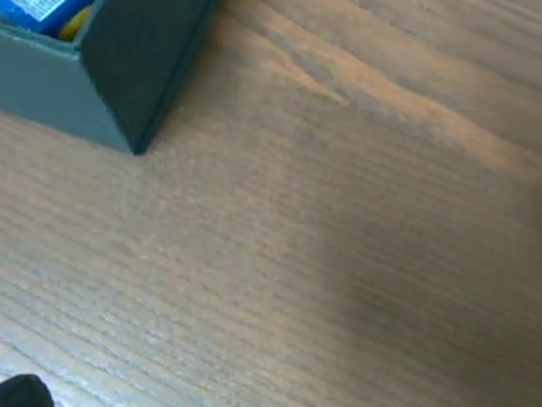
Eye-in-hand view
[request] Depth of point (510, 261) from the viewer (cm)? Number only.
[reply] 23.6
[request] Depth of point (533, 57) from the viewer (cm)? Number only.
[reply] 26.5
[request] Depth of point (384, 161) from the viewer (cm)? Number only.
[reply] 25.0
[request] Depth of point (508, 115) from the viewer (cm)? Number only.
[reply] 25.6
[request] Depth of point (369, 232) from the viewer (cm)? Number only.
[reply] 24.0
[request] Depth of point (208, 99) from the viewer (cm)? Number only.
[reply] 25.9
